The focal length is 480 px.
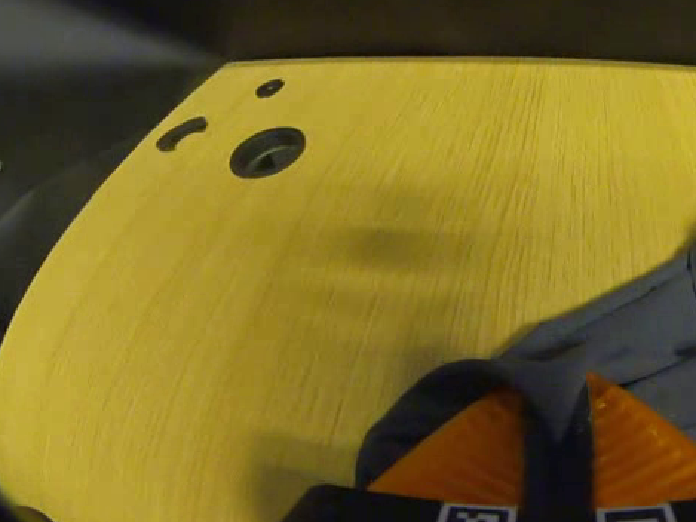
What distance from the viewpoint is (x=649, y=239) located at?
0.178 m

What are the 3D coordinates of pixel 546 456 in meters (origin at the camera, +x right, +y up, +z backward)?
(0.040, -0.054, -0.098)

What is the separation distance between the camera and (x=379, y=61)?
1.093 ft

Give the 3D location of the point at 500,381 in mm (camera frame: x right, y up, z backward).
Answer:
(42, -42, -134)

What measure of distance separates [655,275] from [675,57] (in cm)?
20.5

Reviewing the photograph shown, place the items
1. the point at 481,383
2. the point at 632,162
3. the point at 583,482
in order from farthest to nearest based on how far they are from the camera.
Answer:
the point at 632,162 → the point at 481,383 → the point at 583,482

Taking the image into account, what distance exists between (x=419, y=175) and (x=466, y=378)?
13.5 cm

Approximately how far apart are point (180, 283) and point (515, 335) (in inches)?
6.61

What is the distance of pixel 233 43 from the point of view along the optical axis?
1.213 ft

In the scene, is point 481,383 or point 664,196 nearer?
point 481,383

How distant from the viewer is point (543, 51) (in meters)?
0.277

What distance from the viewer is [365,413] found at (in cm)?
17.6

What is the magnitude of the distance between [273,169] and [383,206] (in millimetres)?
82

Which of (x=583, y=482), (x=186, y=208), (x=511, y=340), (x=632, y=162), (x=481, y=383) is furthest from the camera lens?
(x=186, y=208)

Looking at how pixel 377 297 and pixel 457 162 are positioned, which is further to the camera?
pixel 457 162

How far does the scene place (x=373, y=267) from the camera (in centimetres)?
21.7

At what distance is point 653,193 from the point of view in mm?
190

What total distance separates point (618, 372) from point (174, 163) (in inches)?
11.71

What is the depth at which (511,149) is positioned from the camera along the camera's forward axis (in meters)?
0.236

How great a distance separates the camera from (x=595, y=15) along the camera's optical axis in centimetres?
23.1

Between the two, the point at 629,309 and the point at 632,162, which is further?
the point at 632,162

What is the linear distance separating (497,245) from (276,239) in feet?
0.363

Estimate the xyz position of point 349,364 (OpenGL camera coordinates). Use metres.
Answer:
(-0.002, -0.047, -0.191)
